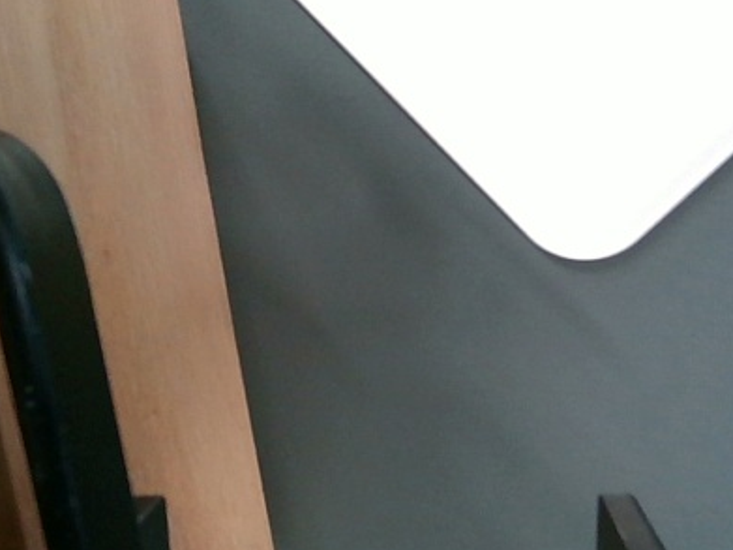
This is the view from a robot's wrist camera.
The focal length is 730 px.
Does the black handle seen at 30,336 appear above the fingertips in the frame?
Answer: Yes.
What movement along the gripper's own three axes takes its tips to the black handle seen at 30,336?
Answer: Left: 4.5 centimeters; up: 4.9 centimeters; back: 4.9 centimeters.
